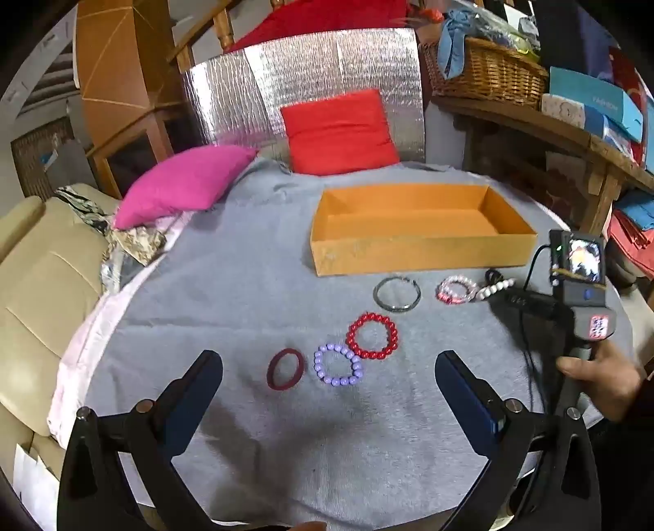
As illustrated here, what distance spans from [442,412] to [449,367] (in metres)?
0.137

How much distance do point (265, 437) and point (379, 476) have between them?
0.358 feet

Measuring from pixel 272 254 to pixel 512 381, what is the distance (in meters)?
0.359

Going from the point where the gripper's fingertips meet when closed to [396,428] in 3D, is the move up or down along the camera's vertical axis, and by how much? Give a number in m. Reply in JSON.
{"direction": "down", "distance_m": 0.095}

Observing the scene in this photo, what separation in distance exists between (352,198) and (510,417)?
16.91 inches

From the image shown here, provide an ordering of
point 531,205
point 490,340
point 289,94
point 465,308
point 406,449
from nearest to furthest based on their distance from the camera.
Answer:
1. point 406,449
2. point 490,340
3. point 465,308
4. point 531,205
5. point 289,94

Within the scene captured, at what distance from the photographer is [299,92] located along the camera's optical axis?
0.810 metres

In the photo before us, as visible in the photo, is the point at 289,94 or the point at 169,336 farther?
the point at 289,94

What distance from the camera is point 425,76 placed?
750mm

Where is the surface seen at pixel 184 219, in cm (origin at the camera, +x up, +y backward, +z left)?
(14.9, -52.8, 34.6)

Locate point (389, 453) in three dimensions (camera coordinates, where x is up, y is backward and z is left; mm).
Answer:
(-148, -173, -53)

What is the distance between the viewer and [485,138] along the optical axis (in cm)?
84.7

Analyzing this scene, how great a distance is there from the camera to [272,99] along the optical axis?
81.9 centimetres

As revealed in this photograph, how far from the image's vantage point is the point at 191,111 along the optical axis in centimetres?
77.7

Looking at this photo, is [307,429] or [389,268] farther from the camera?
[389,268]

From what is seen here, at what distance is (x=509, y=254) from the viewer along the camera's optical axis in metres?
0.276

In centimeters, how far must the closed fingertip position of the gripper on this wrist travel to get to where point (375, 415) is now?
11.7

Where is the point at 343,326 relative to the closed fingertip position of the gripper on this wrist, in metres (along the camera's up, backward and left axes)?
(-0.014, -0.137, -0.018)

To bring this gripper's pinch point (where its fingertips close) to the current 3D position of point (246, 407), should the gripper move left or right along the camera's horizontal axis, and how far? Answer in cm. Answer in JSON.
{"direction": "left", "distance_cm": 7.9}

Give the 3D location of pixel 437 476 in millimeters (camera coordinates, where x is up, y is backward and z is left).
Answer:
(-166, -148, -93)

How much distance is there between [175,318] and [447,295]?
14.16 inches

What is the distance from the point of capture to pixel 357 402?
0.688 ft

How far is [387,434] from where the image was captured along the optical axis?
0.606 feet

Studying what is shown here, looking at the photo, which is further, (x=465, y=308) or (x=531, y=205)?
(x=531, y=205)

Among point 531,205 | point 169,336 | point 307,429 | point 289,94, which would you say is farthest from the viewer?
point 289,94

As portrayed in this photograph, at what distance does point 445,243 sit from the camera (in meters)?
0.280

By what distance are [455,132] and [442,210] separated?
88.6 cm
